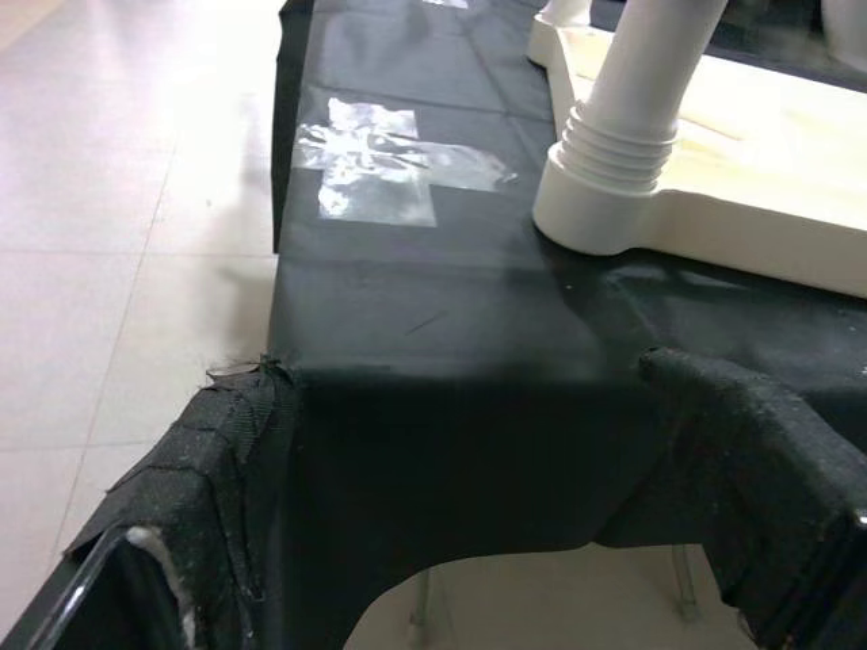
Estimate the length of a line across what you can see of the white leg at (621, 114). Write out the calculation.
True span ≈ 3.6 cm
Edges: (587, 102), (675, 134)
Span in pixels = √((675 − 587)² + (134 − 102)²) = 94 px
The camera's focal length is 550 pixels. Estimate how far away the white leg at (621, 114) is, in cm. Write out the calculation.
Depth = focal length × true span ÷ span in pixels = 550 × 3.6 ÷ 94 = 21.1 cm
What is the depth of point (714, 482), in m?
0.080
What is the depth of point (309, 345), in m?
0.166
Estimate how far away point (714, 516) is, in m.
0.080
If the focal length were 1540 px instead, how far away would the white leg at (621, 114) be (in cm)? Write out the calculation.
Depth = focal length × true span ÷ span in pixels = 1540 × 3.6 ÷ 94 = 59.0 cm
